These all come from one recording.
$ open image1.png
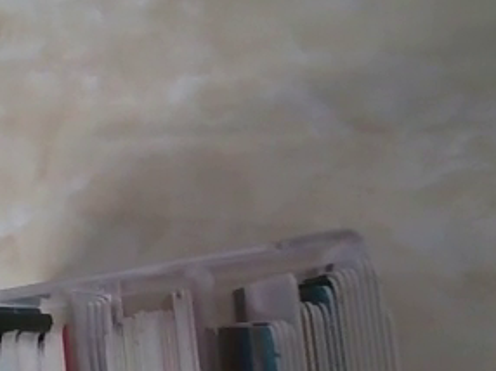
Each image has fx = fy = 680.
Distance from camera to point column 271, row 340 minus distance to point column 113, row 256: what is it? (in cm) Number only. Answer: -8
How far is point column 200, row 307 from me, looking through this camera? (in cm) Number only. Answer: 13
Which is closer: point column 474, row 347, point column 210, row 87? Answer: point column 474, row 347
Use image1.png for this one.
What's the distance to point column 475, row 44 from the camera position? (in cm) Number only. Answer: 17
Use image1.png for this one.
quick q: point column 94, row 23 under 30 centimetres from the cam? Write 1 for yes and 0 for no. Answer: 1
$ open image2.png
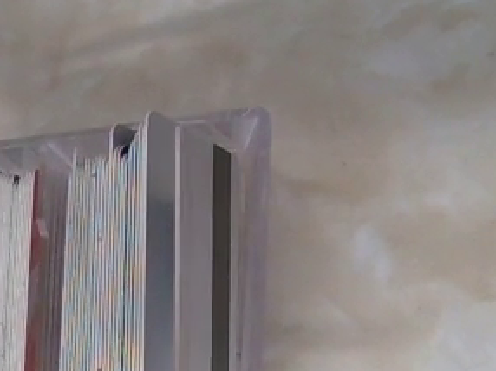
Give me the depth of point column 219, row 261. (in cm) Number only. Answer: 17
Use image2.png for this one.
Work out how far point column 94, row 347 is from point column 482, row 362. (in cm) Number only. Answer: 11
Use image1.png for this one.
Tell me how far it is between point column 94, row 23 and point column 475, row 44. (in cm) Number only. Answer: 11
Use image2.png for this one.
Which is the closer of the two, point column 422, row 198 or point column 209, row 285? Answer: point column 209, row 285
